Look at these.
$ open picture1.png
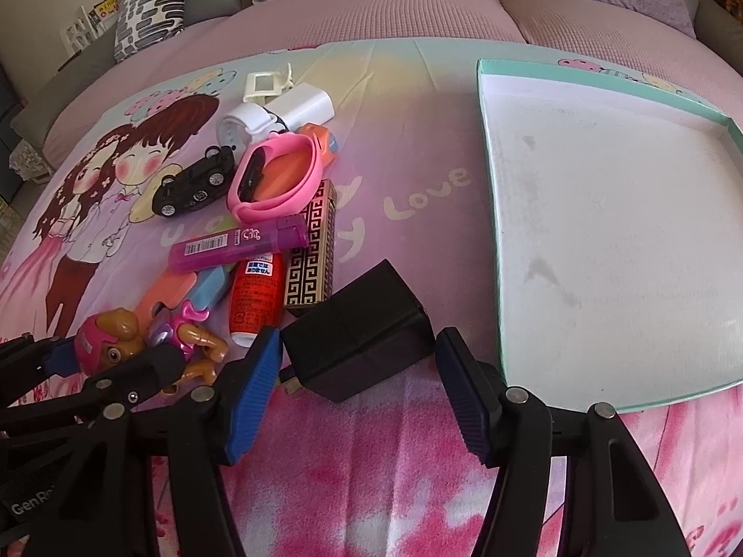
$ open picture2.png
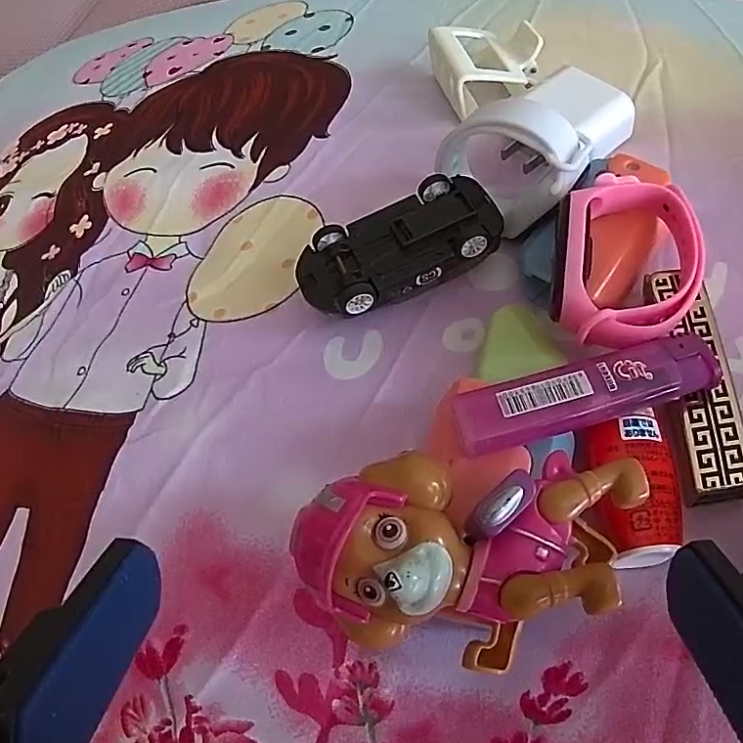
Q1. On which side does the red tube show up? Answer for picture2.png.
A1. right

